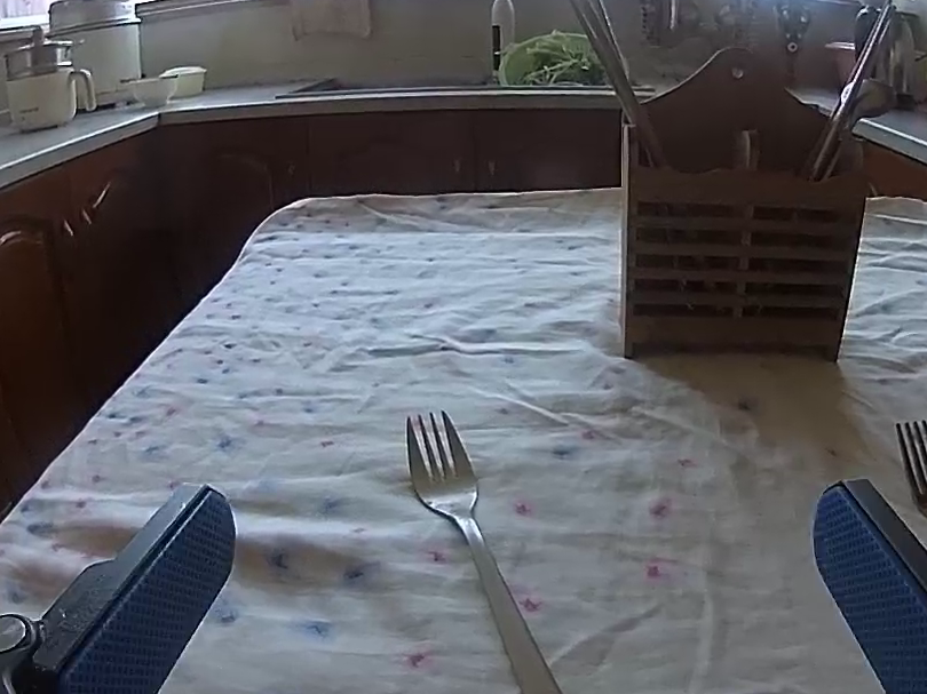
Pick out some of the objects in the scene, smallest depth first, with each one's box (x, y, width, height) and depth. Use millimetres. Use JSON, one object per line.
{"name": "wooden utensil holder", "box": [621, 127, 246, 233], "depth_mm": 403}
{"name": "white electric kettle", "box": [5, 27, 91, 104], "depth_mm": 1231}
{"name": "green leafy vegetable", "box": [500, 32, 105, 55], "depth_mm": 1629}

